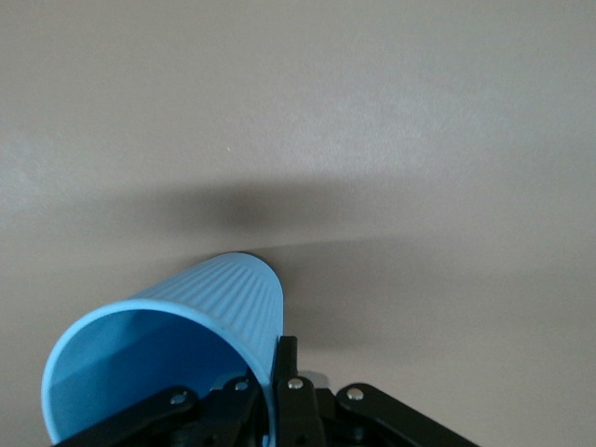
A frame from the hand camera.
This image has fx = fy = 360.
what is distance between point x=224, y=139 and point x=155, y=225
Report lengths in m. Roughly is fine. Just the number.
0.07

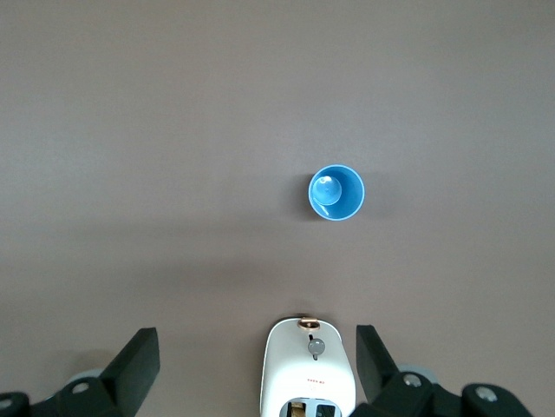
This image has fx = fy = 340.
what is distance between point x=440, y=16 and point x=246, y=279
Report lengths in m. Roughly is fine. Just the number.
0.57

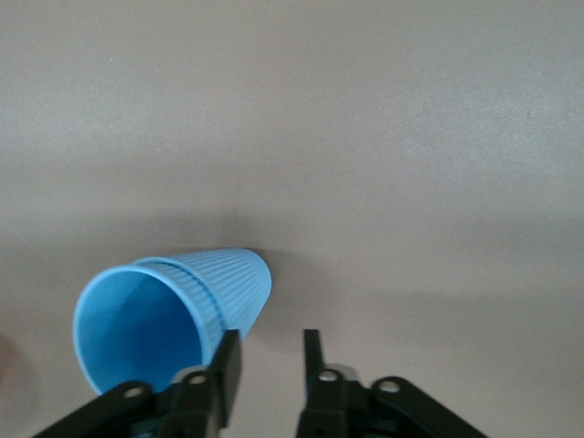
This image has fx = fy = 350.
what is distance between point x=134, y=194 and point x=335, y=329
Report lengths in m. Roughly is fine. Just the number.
0.21

